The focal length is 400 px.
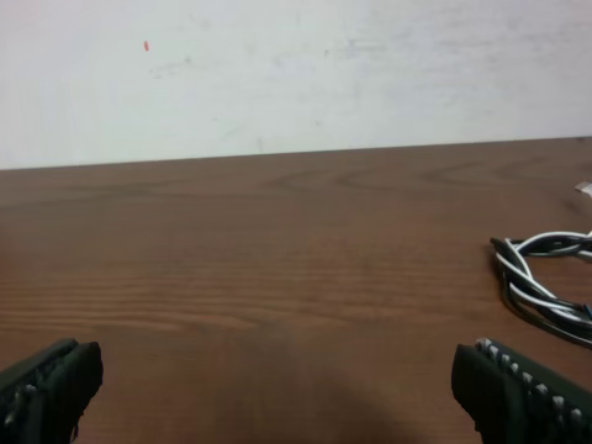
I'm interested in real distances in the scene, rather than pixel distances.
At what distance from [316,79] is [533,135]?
0.334 metres

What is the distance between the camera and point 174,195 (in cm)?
50.5

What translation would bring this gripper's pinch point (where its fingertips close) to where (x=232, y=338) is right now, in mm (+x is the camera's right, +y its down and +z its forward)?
(-44, 56, 210)

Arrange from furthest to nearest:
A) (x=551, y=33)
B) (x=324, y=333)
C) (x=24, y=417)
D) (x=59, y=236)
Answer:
(x=551, y=33), (x=59, y=236), (x=324, y=333), (x=24, y=417)

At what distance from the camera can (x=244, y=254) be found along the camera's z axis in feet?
1.291

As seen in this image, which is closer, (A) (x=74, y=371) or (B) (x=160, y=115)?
(A) (x=74, y=371)

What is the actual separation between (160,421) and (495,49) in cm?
57.8

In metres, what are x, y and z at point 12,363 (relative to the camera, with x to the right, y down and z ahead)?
(-0.216, 0.108, 0.293)

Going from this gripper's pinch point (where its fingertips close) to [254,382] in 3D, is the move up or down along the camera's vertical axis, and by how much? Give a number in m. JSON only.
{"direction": "down", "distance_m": 0.076}

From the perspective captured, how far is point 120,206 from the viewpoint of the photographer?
49.1 centimetres

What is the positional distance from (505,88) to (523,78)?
0.084ft

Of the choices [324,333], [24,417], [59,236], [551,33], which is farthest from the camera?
[551,33]

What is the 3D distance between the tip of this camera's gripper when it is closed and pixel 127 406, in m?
0.216

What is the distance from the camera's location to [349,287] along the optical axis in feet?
1.138

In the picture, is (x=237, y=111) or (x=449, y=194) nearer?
(x=449, y=194)

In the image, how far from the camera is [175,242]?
418 millimetres

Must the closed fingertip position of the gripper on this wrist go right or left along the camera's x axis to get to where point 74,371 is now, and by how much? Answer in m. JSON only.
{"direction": "left", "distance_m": 0.041}

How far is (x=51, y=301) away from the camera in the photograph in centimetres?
35.0

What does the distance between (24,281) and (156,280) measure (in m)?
0.134

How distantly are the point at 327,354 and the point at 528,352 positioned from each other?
139 mm

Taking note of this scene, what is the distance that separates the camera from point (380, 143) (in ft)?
1.995

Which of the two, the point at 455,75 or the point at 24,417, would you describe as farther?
the point at 455,75

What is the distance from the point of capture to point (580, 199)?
1.464 ft

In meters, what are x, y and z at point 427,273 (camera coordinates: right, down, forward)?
(0.115, 0.045, 0.357)

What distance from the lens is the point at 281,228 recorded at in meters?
0.428

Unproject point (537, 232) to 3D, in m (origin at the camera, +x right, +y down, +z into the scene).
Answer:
(0.235, 0.010, 0.398)

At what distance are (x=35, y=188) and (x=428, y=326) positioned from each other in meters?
0.546
